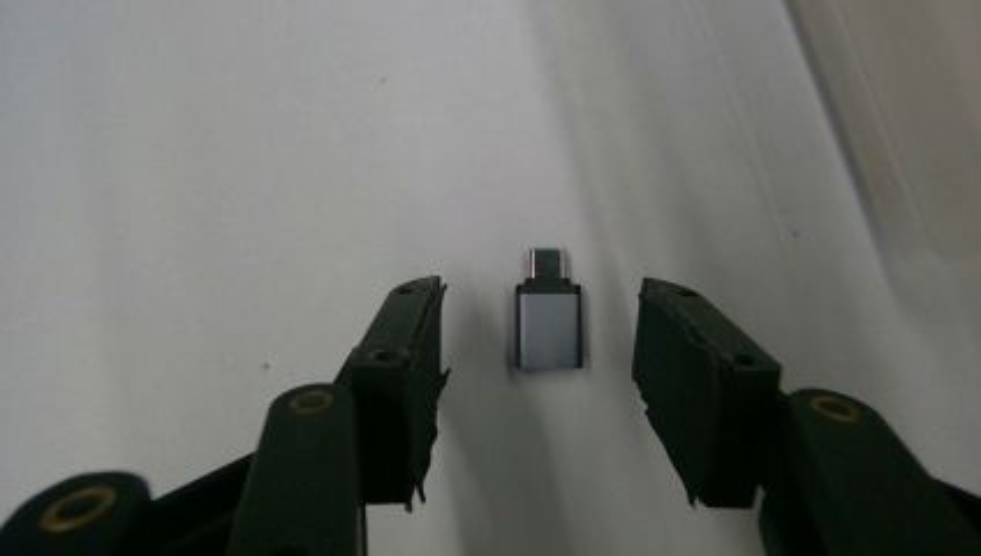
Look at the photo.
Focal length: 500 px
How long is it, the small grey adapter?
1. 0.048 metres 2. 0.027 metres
2.
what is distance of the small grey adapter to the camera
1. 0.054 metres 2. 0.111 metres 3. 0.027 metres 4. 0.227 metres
2.
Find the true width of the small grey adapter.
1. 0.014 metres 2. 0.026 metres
1.
